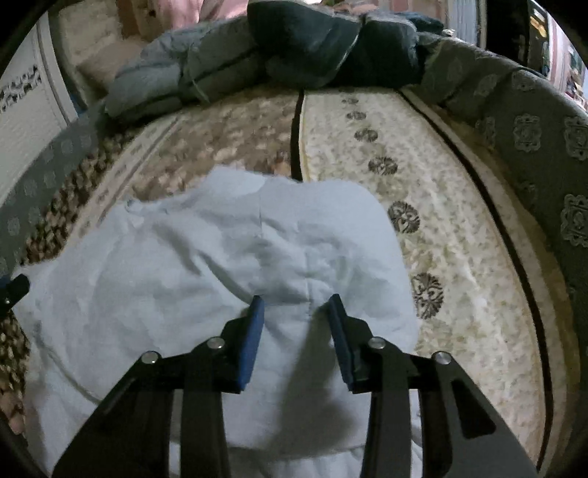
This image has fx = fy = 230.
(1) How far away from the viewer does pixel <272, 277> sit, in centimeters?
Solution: ~14.4 cm
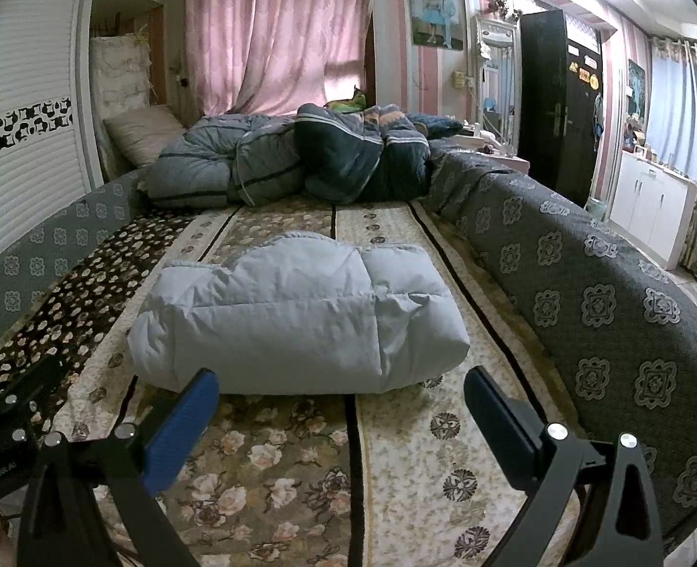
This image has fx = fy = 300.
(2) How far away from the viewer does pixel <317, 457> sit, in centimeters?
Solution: ~36.4 cm
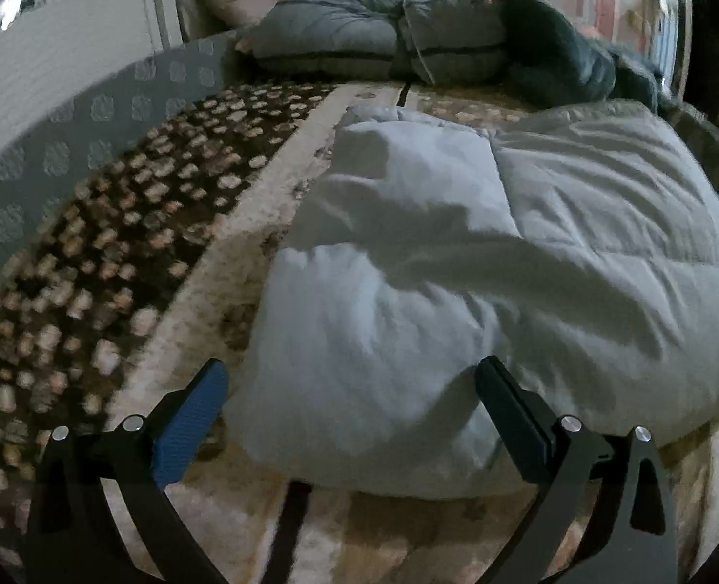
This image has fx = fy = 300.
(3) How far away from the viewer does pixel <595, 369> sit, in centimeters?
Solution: ~9.2 cm
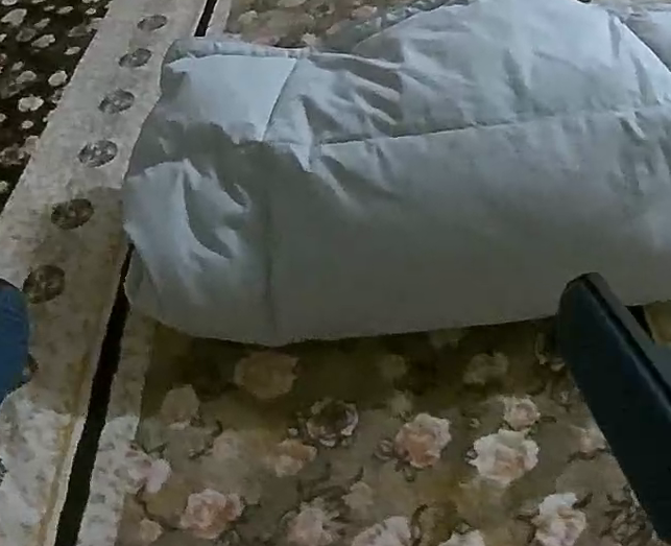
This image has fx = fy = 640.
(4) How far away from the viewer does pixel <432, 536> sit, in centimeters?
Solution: ~38.7 cm
